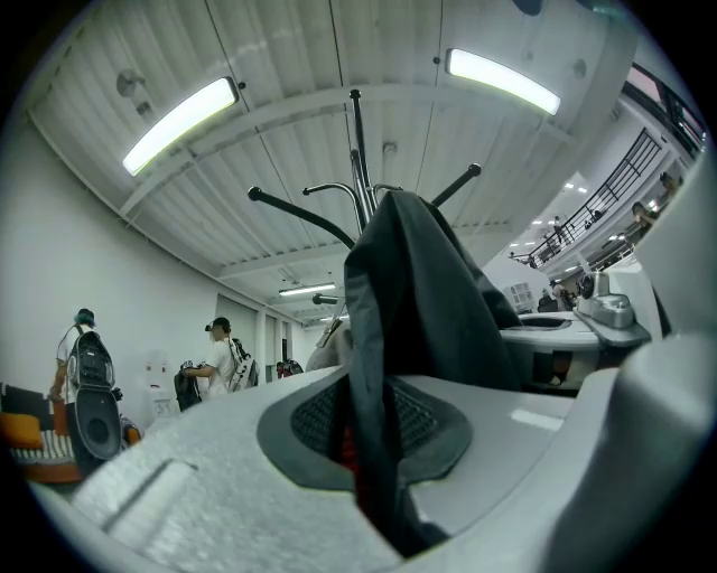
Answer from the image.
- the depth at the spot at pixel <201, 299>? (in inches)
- about 93.3 in
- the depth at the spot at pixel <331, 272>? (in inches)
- about 138.9 in
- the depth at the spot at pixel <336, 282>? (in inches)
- about 159.3 in
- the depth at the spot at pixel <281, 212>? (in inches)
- about 73.7 in
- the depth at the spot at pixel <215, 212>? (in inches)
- about 63.0 in
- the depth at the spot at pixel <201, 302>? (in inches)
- about 92.8 in
